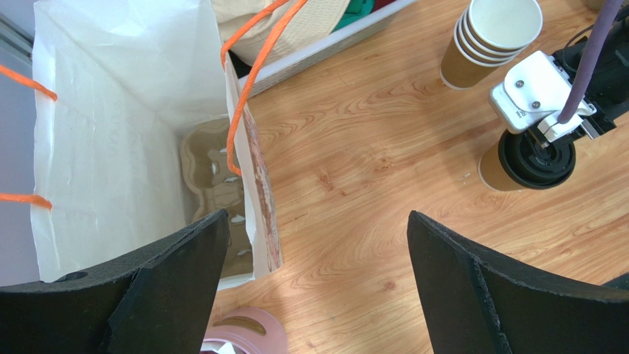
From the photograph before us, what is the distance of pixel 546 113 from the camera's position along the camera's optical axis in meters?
0.240

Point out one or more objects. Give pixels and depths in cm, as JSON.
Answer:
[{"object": "bag", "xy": [110, 89], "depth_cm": 28.3}, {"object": "takeout coffee", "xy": [513, 166], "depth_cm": 37.5}]

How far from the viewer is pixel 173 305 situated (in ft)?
0.303

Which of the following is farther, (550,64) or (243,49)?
(243,49)

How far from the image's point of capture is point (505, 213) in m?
0.459

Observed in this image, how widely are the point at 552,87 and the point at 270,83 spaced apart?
33.7cm

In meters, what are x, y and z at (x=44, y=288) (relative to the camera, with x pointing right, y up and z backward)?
(-0.049, -0.020, -0.057)

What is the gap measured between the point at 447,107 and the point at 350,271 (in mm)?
290

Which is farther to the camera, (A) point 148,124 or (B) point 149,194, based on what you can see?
(A) point 148,124

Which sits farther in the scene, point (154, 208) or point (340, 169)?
point (340, 169)

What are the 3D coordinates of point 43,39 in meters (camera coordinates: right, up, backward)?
(-0.187, 0.095, -0.214)

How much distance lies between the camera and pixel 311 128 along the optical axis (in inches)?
19.03

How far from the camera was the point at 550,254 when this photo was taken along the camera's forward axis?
44.8 cm

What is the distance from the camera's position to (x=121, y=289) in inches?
2.69

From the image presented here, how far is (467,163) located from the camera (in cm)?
47.5

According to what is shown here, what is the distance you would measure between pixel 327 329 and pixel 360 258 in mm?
104

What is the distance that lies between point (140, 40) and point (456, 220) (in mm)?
433

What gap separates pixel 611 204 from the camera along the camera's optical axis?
46.4 centimetres
